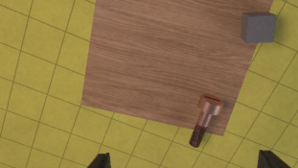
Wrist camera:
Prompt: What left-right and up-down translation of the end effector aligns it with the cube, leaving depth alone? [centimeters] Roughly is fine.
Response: 12 cm to the right and 3 cm up, then it's aligned.

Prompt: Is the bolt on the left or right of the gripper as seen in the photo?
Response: Right, no doubt.

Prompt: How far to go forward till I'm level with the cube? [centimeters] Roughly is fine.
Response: That'd be 25 cm.

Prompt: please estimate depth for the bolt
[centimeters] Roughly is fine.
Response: Somewhere near 43 cm.

